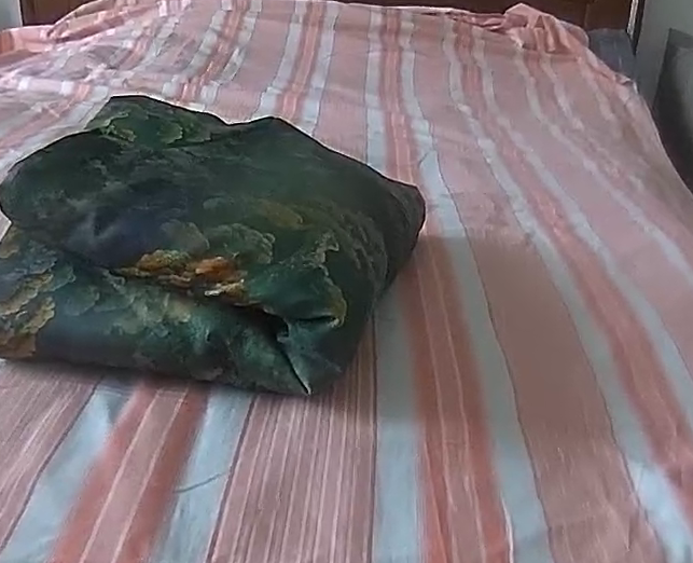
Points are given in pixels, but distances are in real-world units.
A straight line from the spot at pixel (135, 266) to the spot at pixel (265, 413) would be 5 inches long.
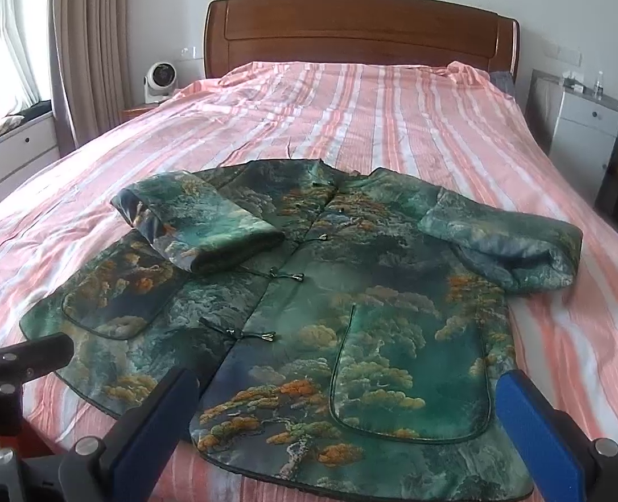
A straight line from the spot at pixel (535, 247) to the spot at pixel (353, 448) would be 12 inches long.
